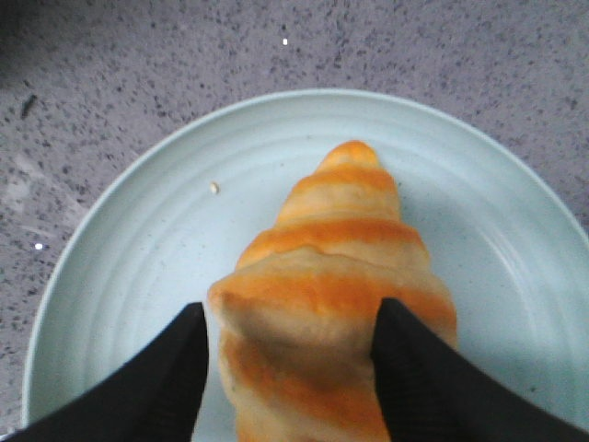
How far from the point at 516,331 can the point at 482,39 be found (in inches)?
5.66

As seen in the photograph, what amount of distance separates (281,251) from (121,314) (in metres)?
0.07

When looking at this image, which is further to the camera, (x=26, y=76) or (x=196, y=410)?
(x=26, y=76)

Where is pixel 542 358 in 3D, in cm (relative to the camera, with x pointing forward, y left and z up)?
(17.8, -9.6, -5.8)

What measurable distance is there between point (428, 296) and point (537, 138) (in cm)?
11.9

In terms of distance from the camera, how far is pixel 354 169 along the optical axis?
0.17 metres

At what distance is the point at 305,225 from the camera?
151 mm

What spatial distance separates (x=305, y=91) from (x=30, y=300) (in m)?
0.13

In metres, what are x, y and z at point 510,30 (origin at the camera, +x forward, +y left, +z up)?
(0.234, -0.109, 0.093)

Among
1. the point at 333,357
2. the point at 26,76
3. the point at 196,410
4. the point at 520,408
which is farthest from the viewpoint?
the point at 26,76

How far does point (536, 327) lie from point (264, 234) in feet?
0.38

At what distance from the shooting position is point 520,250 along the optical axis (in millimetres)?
185

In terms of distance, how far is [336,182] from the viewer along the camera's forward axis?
16.2cm

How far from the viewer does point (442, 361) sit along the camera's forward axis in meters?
0.08

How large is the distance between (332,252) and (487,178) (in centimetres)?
8.4

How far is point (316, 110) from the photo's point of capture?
18.5cm

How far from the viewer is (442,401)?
7.2 cm

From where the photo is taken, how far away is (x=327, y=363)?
0.13 metres

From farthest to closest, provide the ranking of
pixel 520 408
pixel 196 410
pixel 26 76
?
pixel 26 76
pixel 196 410
pixel 520 408

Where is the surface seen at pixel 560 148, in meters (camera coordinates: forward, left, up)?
(0.215, -0.124, 0.030)

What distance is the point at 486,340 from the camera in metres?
0.18

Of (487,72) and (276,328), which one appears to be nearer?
(276,328)

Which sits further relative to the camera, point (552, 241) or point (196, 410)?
point (552, 241)
